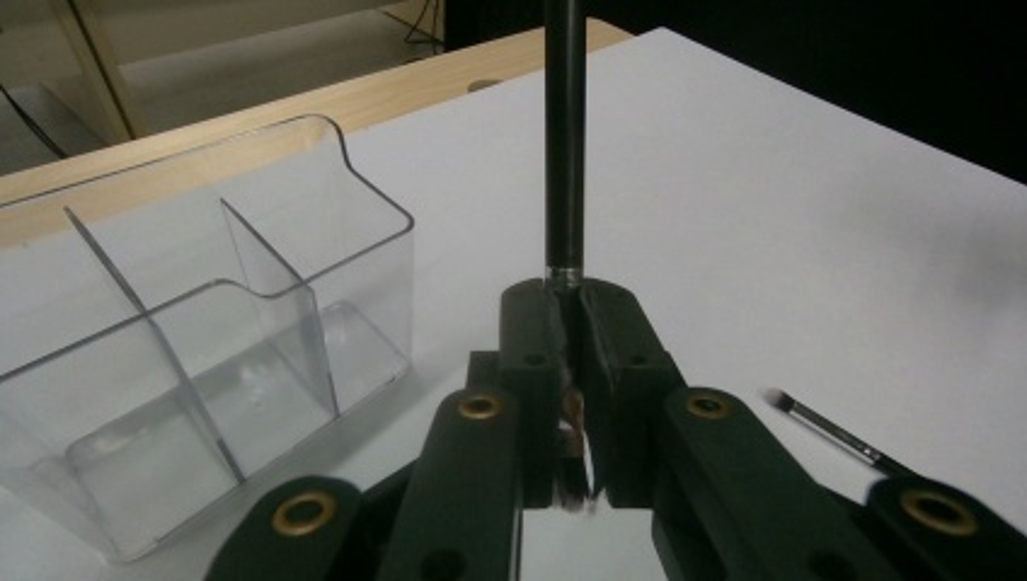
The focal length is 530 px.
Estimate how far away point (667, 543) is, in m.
0.074
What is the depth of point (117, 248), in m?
0.166
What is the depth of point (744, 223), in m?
0.360
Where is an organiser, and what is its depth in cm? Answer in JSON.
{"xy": [204, 352], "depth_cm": 14.3}
